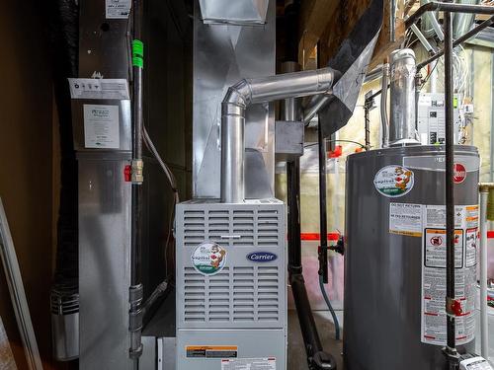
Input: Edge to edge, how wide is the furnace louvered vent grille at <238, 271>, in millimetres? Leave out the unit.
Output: 469
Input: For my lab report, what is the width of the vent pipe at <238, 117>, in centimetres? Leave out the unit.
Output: 10.5
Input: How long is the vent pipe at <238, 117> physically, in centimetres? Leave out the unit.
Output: 70.6
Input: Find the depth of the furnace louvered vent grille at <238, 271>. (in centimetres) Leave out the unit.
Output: 118.5
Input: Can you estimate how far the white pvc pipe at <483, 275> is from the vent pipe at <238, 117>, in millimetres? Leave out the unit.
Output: 1453
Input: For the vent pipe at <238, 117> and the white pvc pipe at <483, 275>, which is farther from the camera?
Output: white pvc pipe
